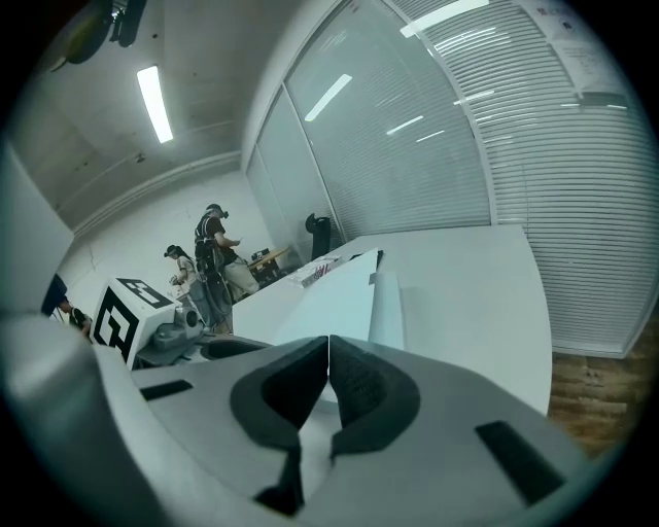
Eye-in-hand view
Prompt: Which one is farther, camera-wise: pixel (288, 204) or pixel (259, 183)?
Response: pixel (259, 183)

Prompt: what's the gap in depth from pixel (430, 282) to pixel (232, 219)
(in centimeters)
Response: 230

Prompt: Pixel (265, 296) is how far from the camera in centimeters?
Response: 70

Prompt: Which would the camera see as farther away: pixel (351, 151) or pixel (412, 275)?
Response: pixel (351, 151)

